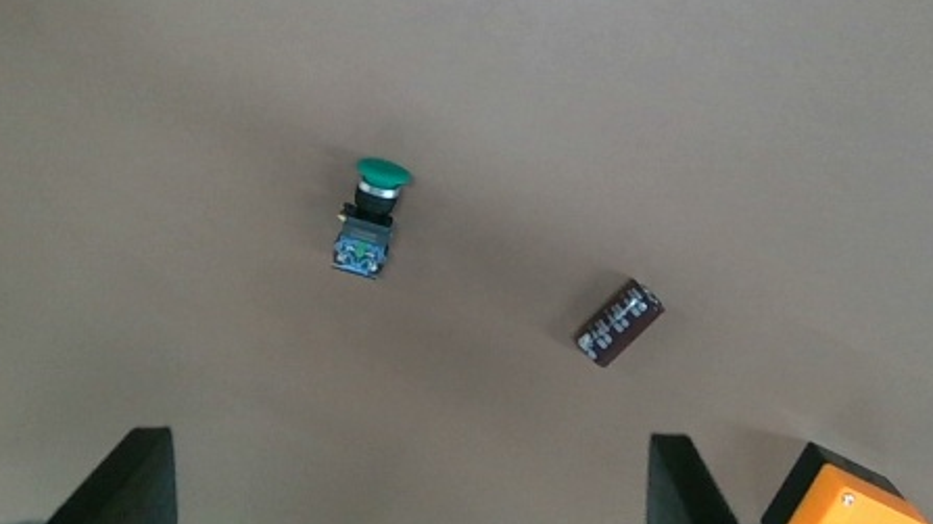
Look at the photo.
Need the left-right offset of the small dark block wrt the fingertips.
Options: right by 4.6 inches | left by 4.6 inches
right by 4.6 inches
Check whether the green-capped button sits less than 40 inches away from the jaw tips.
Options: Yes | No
Yes
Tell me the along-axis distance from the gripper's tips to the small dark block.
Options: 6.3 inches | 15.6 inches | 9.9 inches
15.6 inches
